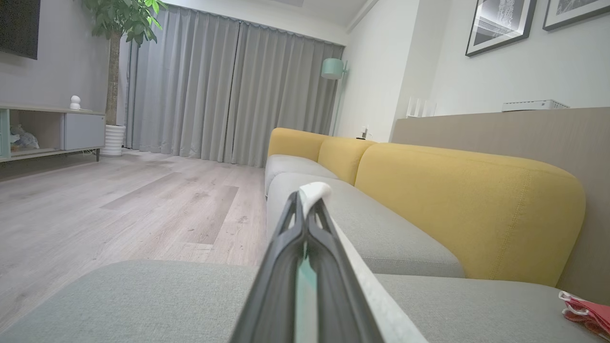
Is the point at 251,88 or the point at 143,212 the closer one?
the point at 143,212

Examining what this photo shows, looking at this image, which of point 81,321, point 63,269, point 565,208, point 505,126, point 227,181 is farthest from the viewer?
point 227,181

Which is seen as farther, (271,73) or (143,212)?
(271,73)

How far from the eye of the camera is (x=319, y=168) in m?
2.118

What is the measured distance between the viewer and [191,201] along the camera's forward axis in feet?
5.652

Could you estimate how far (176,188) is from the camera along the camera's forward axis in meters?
1.981

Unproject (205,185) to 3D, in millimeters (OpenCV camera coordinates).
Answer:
(-952, 133, 2227)

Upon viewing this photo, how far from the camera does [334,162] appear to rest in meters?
2.234

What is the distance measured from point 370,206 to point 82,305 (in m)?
0.935

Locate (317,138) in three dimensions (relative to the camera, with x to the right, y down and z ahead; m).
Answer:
(0.155, -0.401, 2.905)

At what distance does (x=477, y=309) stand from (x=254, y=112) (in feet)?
11.837

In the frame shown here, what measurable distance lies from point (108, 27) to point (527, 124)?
12.091ft

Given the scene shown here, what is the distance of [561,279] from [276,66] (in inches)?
145.91

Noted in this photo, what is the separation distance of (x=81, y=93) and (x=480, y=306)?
3.510 metres

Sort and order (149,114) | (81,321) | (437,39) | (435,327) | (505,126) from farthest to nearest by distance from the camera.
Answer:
(149,114)
(437,39)
(505,126)
(435,327)
(81,321)

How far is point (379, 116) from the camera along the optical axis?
86.63 inches

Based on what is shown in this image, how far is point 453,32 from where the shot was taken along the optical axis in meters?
1.801

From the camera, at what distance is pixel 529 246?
63.9 centimetres

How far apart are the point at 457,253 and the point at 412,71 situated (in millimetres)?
1599

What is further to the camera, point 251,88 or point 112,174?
point 251,88

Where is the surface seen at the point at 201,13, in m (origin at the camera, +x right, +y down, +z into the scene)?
(-1.448, -2.218, 3.277)

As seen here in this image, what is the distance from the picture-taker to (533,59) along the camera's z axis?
3.872ft

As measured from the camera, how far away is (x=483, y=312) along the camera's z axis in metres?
0.376
